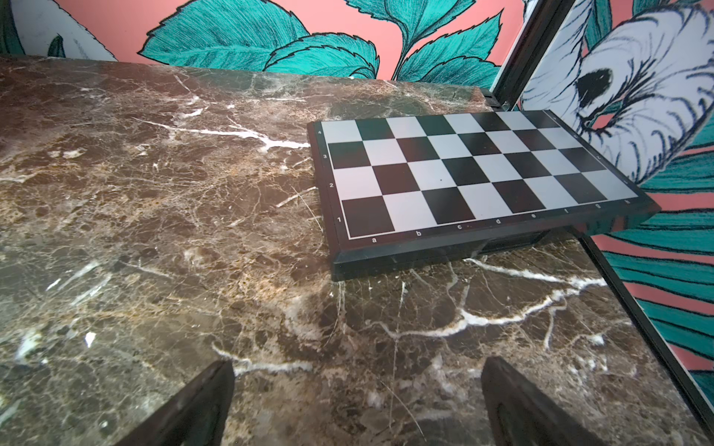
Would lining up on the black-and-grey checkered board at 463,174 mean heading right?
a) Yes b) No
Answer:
a
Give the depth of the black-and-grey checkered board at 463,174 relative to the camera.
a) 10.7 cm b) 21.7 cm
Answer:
b
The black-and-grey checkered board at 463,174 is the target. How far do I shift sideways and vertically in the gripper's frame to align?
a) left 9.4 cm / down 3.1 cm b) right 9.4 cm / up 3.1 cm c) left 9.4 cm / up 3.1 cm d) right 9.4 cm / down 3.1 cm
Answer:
b
